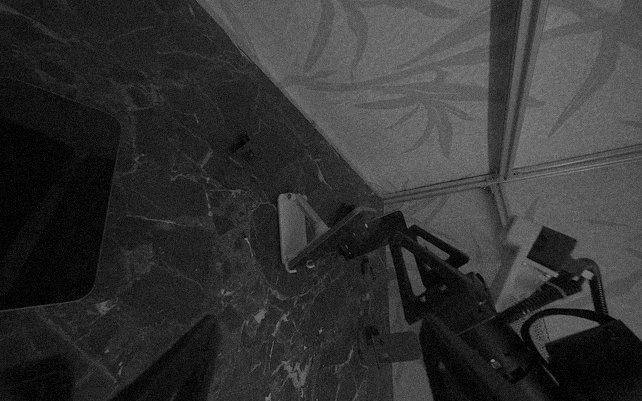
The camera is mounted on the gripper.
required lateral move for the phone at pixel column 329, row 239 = Right.
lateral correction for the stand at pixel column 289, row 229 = Left.
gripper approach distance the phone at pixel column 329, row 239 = 21.0cm.
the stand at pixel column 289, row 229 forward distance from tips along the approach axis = 25.9cm.
